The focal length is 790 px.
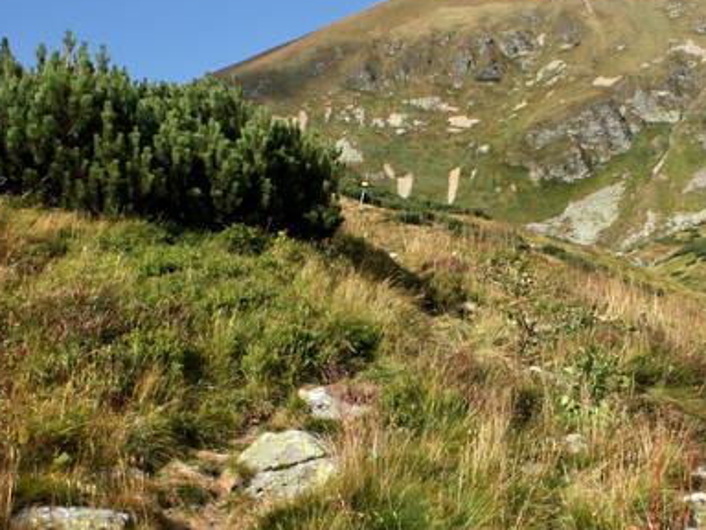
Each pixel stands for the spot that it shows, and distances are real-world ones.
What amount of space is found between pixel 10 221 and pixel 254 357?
365cm

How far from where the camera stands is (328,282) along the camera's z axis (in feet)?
30.1

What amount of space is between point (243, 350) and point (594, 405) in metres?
3.21

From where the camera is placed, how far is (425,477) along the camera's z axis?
5.61 meters

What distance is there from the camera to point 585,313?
1049cm

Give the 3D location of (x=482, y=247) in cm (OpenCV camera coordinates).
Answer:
(280, -36, 1669)

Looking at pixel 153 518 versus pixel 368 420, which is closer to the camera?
pixel 153 518

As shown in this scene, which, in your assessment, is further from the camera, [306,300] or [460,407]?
[306,300]

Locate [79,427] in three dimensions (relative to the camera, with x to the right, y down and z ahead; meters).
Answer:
(-1.71, 1.08, 5.70)

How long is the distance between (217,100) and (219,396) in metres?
7.09

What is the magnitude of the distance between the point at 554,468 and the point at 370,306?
10.7 ft

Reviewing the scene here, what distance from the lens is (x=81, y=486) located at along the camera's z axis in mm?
5150

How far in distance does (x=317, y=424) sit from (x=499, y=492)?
5.59ft

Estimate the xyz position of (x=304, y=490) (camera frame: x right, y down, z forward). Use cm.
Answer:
(-29, 150, 542)

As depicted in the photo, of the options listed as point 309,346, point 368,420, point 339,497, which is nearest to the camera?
point 339,497

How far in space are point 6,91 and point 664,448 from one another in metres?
8.98

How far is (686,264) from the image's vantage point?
59.6 meters

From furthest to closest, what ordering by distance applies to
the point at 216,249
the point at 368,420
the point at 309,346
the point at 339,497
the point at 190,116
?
the point at 190,116
the point at 216,249
the point at 309,346
the point at 368,420
the point at 339,497

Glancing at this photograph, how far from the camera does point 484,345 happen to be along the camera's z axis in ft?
29.3

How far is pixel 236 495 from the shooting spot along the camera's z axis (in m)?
5.46

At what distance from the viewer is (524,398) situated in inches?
291

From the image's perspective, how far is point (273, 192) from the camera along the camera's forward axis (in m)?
11.0
